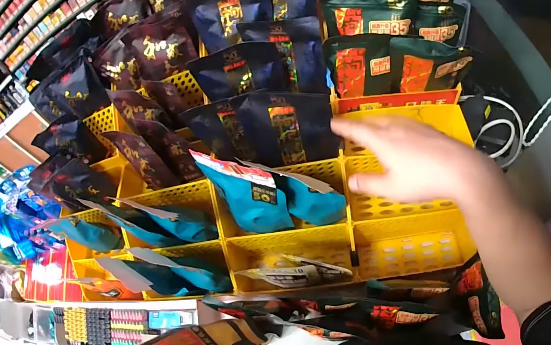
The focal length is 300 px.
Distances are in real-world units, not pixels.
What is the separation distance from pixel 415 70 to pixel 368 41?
104 millimetres

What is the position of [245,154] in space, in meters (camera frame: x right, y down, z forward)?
(-0.059, -0.035, 0.578)

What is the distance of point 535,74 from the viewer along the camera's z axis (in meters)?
0.502

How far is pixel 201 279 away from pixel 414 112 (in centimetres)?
51.7

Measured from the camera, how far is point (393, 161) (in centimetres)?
26.3

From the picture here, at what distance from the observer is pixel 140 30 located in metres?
0.524

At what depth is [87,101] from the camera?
64.5cm

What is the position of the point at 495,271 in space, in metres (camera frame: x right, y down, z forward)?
(0.229, 0.103, 0.245)

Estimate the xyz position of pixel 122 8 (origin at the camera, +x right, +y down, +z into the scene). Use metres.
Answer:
(-0.365, -0.364, 0.540)

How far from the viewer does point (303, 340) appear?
603mm

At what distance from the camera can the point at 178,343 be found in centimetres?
22.1

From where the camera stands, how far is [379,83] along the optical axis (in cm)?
50.2

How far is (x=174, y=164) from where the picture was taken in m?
0.618

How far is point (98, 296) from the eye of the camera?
0.762 m

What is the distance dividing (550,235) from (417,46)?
332 mm
